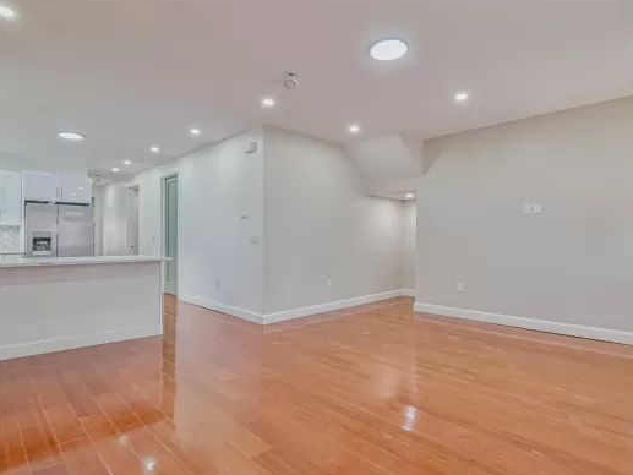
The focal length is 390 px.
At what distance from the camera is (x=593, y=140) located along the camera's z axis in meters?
4.24

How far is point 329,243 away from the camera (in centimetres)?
584

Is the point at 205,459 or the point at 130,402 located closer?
the point at 205,459

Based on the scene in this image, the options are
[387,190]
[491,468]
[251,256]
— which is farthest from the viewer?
[387,190]

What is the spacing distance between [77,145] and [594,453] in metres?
6.97

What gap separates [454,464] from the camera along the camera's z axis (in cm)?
191

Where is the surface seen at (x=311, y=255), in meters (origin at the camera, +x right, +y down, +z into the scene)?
(-0.07, 0.26, 5.58)

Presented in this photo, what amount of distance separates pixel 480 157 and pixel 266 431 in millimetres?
4389

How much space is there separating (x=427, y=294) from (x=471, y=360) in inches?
85.8

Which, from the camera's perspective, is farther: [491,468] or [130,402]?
[130,402]

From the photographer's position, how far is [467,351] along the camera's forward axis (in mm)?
3806

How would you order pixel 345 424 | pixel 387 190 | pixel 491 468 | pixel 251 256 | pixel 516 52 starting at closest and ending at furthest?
1. pixel 491 468
2. pixel 345 424
3. pixel 516 52
4. pixel 251 256
5. pixel 387 190

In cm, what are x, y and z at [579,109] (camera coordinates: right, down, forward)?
(295, -143, 433)

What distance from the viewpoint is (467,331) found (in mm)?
4611

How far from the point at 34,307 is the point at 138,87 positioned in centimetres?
230

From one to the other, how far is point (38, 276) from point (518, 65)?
4700 millimetres

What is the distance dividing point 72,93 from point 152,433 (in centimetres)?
342

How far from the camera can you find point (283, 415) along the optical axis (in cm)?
244

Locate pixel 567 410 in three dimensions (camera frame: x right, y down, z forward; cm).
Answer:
(164, 113, 252)

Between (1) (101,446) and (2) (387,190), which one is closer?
(1) (101,446)

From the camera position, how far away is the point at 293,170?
17.4ft

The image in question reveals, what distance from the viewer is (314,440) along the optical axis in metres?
2.15

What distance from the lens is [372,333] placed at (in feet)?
14.9
